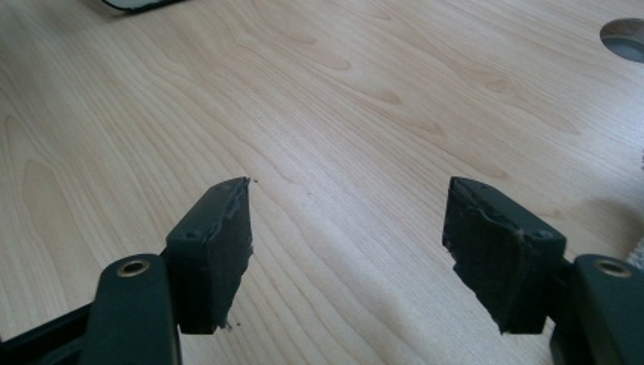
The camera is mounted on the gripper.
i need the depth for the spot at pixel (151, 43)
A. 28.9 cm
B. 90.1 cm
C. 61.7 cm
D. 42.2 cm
A. 28.9 cm
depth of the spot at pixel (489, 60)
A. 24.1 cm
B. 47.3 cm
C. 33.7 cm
A. 24.1 cm
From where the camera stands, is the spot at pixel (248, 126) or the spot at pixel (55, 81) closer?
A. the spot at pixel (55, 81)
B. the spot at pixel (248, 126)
B. the spot at pixel (248, 126)
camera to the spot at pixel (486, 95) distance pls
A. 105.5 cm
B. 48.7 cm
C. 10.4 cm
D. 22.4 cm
D. 22.4 cm
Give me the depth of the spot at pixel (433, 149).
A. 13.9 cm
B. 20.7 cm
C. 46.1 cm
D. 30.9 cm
B. 20.7 cm
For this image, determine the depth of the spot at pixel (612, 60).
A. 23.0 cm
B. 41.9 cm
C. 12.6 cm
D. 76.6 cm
A. 23.0 cm
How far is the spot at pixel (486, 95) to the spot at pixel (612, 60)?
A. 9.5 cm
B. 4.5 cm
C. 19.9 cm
A. 9.5 cm
